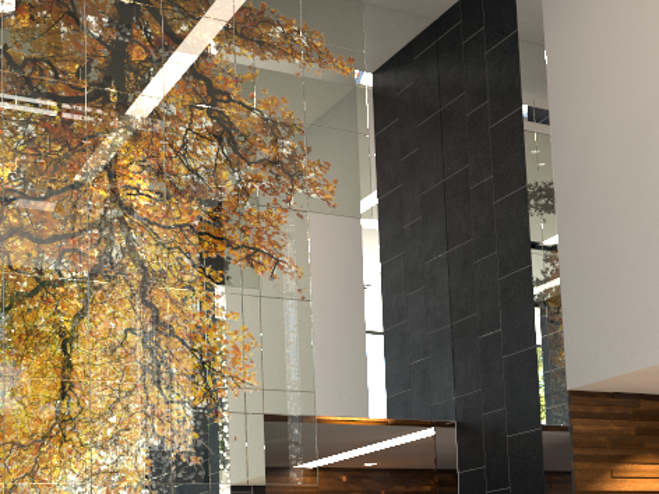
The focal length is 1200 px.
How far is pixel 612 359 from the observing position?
7.23 meters

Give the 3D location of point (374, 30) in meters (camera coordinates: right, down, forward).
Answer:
(0.35, -1.59, 9.39)

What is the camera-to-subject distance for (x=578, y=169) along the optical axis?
25.5ft

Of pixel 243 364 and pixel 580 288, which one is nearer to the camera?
pixel 243 364

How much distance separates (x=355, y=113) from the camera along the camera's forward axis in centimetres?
799

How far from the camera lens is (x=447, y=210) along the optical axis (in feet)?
30.2

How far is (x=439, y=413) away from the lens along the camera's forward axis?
343 inches

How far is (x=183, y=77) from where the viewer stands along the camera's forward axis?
7510mm

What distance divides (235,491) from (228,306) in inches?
55.6

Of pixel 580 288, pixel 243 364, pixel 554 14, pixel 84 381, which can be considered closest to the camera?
pixel 84 381

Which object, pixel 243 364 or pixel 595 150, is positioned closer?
pixel 243 364

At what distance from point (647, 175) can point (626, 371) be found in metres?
1.17

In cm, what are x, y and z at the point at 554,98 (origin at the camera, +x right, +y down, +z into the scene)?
(149, -97, 810)

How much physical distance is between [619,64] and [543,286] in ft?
4.86

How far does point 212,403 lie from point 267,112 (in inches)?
73.8

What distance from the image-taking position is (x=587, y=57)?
7835 mm

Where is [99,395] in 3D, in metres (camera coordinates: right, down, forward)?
(-1.26, 0.82, 6.73)

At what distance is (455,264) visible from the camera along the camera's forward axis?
29.6 feet

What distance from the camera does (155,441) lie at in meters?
6.79

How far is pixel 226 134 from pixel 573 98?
2236mm

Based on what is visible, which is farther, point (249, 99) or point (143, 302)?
point (249, 99)

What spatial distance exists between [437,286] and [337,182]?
161 cm

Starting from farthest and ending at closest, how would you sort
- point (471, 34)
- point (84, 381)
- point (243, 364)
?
point (471, 34) > point (243, 364) > point (84, 381)
